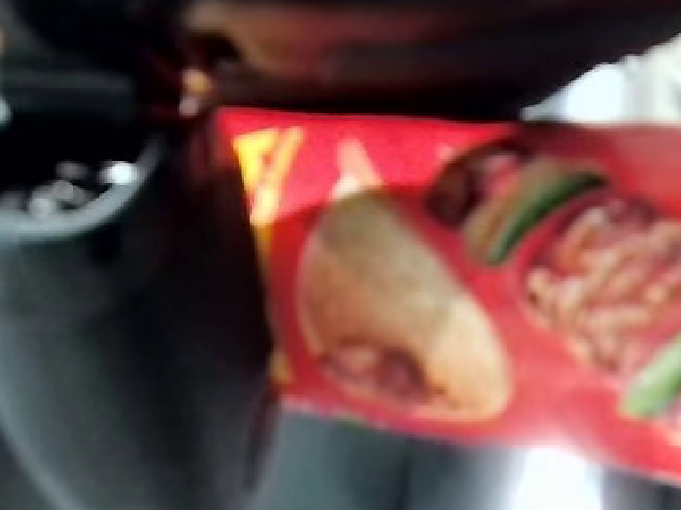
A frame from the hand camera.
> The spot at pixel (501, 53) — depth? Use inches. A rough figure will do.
2
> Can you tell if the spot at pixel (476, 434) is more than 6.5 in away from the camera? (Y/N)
N
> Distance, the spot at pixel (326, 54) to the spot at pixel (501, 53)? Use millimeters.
23
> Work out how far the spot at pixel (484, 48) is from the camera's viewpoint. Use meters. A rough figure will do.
0.06
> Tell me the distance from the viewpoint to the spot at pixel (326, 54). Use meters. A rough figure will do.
0.06
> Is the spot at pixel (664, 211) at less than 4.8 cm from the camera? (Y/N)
N
